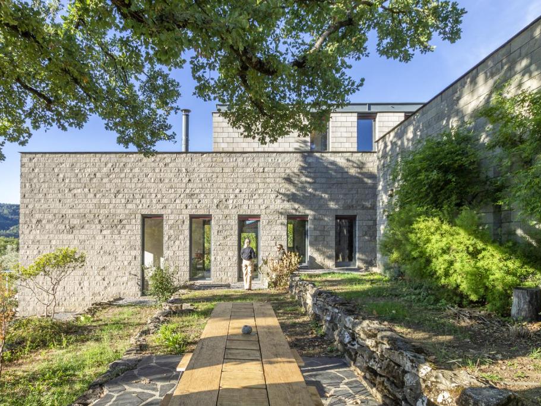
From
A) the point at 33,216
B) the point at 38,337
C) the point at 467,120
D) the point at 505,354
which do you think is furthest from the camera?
the point at 33,216

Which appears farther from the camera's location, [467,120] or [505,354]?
[467,120]

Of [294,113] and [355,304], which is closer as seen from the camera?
[355,304]

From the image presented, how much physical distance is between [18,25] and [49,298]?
944cm

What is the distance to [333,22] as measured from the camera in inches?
352

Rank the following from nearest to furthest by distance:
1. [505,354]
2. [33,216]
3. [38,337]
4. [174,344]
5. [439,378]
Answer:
1. [439,378]
2. [505,354]
3. [174,344]
4. [38,337]
5. [33,216]

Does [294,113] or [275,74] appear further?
[294,113]

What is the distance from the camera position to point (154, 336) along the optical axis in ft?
15.5

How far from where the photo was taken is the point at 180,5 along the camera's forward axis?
4096mm

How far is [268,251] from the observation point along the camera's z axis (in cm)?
1063

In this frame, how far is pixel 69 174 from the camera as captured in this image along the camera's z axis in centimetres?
1051

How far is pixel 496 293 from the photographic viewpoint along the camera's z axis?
4.84 metres

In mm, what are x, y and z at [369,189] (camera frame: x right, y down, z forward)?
(3721, -493, 11036)

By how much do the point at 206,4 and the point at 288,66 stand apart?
64.8 inches

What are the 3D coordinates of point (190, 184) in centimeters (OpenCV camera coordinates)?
(-301, -69, 1072)

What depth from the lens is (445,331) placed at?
14.0 feet

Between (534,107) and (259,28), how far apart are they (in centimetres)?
476

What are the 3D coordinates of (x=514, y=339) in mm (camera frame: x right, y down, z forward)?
(3301, 1851, 4034)

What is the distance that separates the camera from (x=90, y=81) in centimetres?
625

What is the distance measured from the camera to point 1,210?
136 ft

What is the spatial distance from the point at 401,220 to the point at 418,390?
15.3ft

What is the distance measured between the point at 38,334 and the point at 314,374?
5060 millimetres

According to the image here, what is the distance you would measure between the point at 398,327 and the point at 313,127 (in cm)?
510
